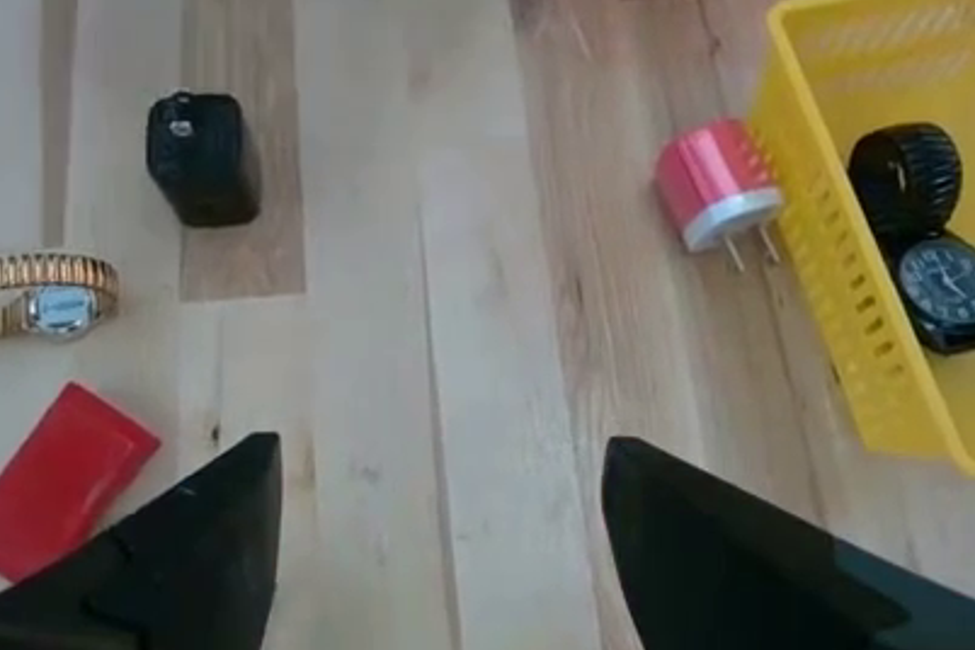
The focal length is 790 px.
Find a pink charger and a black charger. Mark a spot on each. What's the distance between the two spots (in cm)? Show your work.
Pink charger: pixel (714, 190), depth ≈ 26.1 cm
Black charger: pixel (200, 156), depth ≈ 26.0 cm
Offset across the image ≈ 17.0 cm
Depth offset = 26.1 - 26.0 = 0.1 cm
Total distance = sqrt(offset across the image^2 + depth offset^2) = sqrt(17.0^2 + 0.1^2) = 17.0 cm
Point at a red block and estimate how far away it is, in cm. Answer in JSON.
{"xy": [54, 483], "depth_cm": 25.3}
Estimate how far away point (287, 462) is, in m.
0.269
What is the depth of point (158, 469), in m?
0.269
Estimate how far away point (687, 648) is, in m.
0.083
